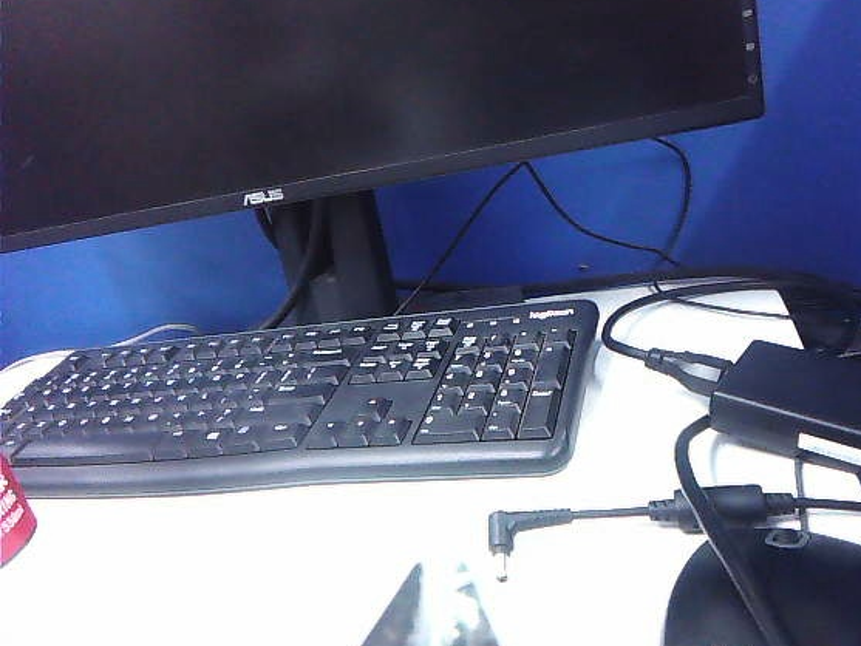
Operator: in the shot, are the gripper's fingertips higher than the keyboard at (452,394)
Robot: No.
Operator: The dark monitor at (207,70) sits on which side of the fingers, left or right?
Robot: Left.
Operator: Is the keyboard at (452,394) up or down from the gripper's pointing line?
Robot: Down.
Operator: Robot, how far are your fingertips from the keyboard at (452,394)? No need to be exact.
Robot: 30 cm.
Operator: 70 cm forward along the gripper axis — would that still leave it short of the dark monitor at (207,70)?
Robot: No.
